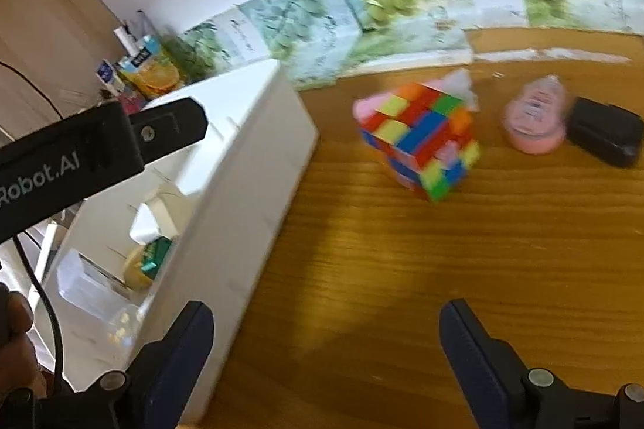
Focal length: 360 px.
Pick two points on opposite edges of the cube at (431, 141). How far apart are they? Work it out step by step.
True size ≈ 8.0 cm
Endpoints: (384, 94), (465, 175)
Apparent size = √((465 − 384)² + (175 − 94)²) = 115 px
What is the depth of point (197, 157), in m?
0.442
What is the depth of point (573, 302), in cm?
16.5
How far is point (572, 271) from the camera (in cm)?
17.4
